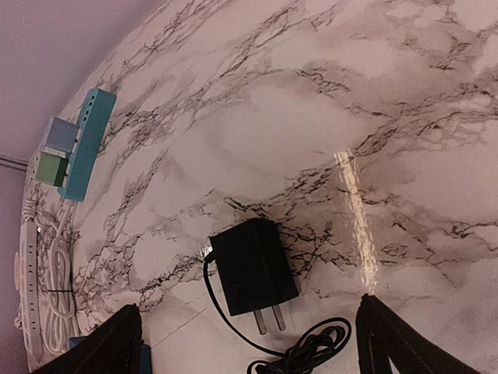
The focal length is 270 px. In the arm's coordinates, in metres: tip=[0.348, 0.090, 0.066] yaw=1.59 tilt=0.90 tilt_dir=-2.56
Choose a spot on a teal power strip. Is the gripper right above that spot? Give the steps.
Teal power strip: pixel (99, 103)
Spot straight below the gripper: (304, 298)
Offset right in the picture ≈ -0.254 m
Offset up in the picture ≈ 0.217 m
Picture right, in the arm's axes = (cos(yaw), sin(yaw)) = (cos(1.59), sin(1.59)) = (-0.019, 1.000)
Picture up, in the arm's axes = (-sin(yaw), cos(yaw)) = (-1.000, -0.019)
Move = offset right × picture right + offset up × picture up = -0.254 × (-0.019, 1.000) + 0.217 × (-1.000, -0.019) = (-0.212, -0.258) m
Goal = tip + move = (0.348, 0.090) + (-0.212, -0.258) = (0.136, -0.168) m
Distance to move = √((-0.212)² + (-0.258)²) = 0.334 m
Lined up (within 0.02 m)? 0.334 ≥ 0.02, so no
